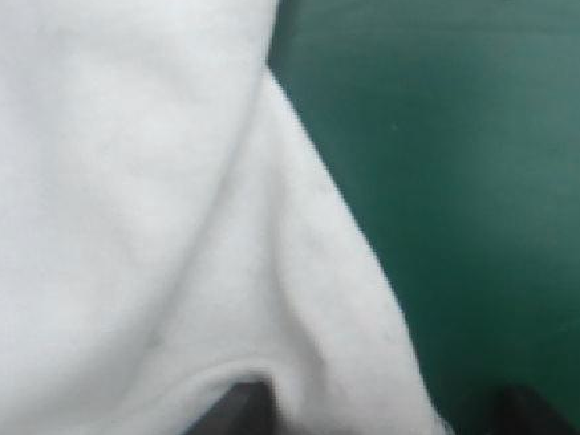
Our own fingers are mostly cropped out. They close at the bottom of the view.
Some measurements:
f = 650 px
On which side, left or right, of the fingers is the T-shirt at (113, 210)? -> Easy: left.
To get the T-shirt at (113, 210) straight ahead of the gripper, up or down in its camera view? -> The gripper should go up.
